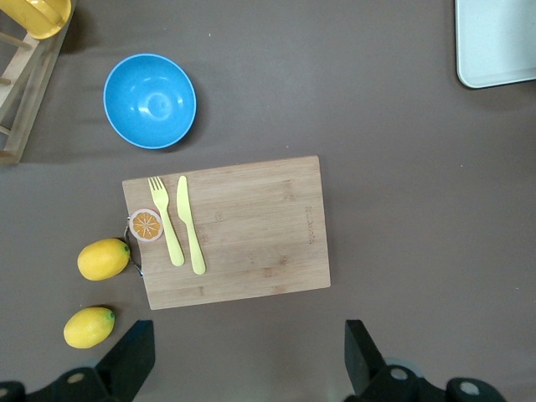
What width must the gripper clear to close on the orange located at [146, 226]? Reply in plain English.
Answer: 5.5 centimeters
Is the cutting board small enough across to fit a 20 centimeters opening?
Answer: no
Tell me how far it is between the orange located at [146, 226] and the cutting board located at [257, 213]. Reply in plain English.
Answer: Estimated: 19.0 centimeters.
